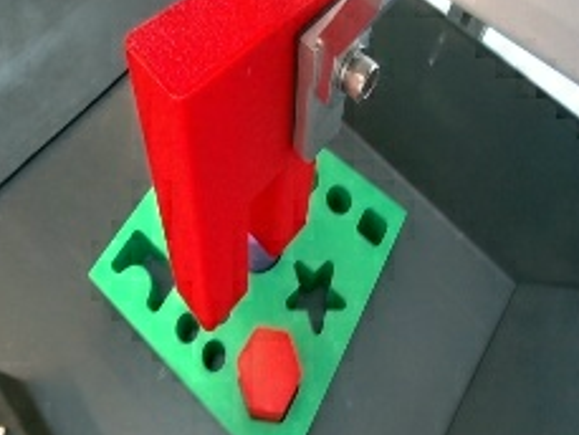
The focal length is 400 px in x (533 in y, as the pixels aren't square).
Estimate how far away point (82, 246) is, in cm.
44.4
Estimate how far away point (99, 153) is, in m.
0.490
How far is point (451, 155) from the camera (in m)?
0.430
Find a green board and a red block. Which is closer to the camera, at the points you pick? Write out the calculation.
Green board: pixel (352, 228), depth: about 40.2 cm
Red block: pixel (269, 373), depth: about 30.0 cm
Comparison: 30.0 < 40.2
Closer to the camera: red block
